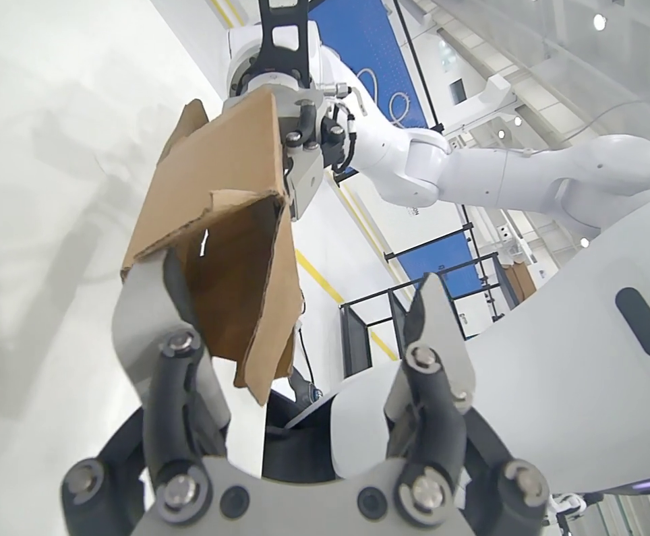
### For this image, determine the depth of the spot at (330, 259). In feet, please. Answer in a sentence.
The spot at (330, 259) has a depth from the camera of 8.6 ft.

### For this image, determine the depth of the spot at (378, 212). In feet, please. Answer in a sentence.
The spot at (378, 212) has a depth from the camera of 13.1 ft.

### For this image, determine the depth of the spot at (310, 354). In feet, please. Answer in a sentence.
The spot at (310, 354) has a depth from the camera of 5.9 ft.

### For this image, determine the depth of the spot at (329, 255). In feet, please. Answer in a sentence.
The spot at (329, 255) has a depth from the camera of 8.7 ft.

